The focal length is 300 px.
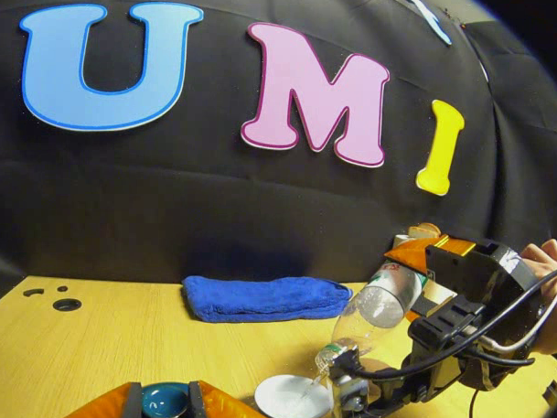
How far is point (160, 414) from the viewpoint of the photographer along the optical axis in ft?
0.301

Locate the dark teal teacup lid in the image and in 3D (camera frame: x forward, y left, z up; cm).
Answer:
(163, 405), at (9.8, 4.4, -10.2)

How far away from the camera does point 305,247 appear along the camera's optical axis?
649 millimetres

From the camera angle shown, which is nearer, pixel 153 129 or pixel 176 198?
pixel 153 129

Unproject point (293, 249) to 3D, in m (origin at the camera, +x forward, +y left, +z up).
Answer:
(0.637, -0.034, -0.096)

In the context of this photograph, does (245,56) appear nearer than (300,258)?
Yes

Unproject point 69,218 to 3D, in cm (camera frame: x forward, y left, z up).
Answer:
(42.9, 37.2, -0.8)

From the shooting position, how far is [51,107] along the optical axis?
0.342 meters

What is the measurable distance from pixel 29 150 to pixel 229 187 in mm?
369

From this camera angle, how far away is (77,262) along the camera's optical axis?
1.531ft

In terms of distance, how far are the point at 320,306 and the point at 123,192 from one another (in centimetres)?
45.1

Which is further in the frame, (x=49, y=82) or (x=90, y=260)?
(x=90, y=260)

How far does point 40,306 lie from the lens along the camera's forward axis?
13.55 inches

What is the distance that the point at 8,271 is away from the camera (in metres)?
0.397

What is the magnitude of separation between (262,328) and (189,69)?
523 mm

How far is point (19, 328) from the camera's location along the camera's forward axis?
0.850 ft

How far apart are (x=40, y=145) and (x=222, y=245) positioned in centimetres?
40.7

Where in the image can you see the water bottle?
(373,309)

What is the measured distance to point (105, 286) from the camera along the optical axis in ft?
1.634
